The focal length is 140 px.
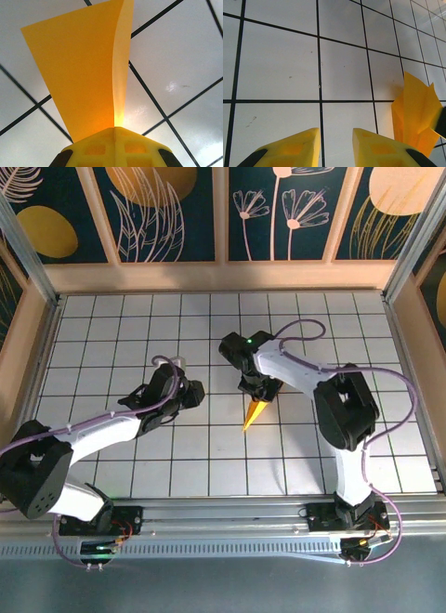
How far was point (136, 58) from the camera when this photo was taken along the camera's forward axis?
140 mm

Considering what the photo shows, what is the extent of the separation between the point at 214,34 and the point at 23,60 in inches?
7.67

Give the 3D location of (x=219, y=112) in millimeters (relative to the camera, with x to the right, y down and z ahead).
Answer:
(133, 34, 168)

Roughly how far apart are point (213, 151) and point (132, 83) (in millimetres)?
148

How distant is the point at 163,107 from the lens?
0.157 m

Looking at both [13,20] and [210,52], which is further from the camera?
[210,52]

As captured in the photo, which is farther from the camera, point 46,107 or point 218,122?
point 218,122

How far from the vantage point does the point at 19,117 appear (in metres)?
0.139

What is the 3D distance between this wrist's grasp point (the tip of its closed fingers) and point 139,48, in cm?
8.8

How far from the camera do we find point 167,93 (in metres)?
0.153

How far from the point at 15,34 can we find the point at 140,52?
11.8 cm

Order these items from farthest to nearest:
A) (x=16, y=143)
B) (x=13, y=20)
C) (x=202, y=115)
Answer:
(x=202, y=115) → (x=16, y=143) → (x=13, y=20)

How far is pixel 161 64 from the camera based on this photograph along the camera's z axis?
14.5 cm

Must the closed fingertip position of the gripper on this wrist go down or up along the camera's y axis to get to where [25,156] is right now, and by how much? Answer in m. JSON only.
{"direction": "down", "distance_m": 0.044}

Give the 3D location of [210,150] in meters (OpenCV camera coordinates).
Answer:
(0.130, 0.086, 0.179)

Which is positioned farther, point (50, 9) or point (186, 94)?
point (186, 94)

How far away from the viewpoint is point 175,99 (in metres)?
0.156

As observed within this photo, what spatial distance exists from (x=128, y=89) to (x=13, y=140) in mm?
132

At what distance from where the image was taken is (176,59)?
0.146 m

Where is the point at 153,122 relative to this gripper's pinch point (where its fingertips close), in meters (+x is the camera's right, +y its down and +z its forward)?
(0.046, 0.010, 0.066)

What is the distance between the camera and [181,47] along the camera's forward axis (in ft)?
0.471

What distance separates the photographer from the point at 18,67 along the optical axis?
5.05 inches

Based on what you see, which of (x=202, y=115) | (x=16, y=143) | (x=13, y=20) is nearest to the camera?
(x=13, y=20)

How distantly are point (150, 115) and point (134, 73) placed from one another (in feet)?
0.173

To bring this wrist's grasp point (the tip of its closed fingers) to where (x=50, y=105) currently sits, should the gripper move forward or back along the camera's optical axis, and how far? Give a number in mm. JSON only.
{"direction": "forward", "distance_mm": 47}

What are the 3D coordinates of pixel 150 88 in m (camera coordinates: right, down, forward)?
(0.043, 0.004, 0.149)

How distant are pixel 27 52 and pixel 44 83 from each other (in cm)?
3.3
